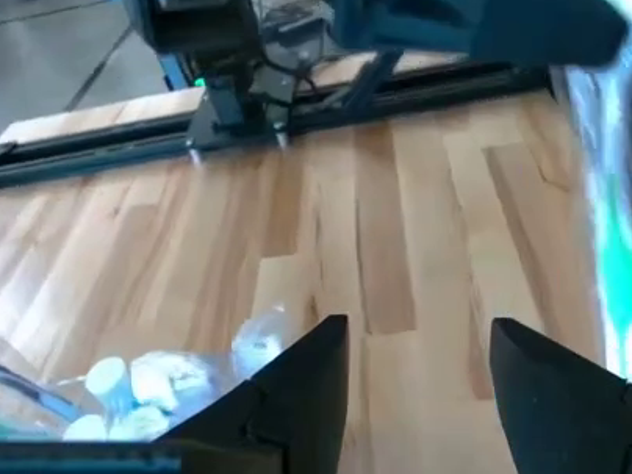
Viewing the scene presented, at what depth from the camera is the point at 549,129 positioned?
51.8cm

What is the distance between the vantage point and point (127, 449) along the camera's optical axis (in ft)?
0.12

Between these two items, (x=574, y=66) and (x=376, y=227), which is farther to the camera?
(x=376, y=227)

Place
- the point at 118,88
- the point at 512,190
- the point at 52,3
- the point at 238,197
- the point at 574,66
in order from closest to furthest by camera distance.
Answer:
the point at 574,66 → the point at 512,190 → the point at 238,197 → the point at 118,88 → the point at 52,3

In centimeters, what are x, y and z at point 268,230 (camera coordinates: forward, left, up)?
(50.4, 4.5, 0.6)

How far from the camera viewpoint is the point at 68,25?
14.850 feet

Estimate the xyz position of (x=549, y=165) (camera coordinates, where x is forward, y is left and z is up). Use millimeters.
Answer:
(474, -228, 70)

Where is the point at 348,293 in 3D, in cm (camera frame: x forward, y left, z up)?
(41.7, -2.7, -4.7)

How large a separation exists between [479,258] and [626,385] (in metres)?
0.35

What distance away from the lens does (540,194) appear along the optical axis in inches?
17.57

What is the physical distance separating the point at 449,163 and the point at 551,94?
0.17 m

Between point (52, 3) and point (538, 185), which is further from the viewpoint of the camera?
point (52, 3)

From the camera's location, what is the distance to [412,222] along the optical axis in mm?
460

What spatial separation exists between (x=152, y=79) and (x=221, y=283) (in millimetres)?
3002

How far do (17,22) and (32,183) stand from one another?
507.5cm

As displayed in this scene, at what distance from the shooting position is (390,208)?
484 mm

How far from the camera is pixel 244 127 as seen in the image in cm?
62.1

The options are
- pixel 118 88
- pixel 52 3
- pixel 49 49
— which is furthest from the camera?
pixel 52 3

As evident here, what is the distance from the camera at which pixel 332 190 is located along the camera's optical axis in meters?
0.53

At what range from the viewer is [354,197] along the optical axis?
51.0cm

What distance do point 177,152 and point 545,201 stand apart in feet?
1.44

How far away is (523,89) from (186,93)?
0.47 meters

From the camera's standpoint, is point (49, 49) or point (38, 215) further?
point (49, 49)
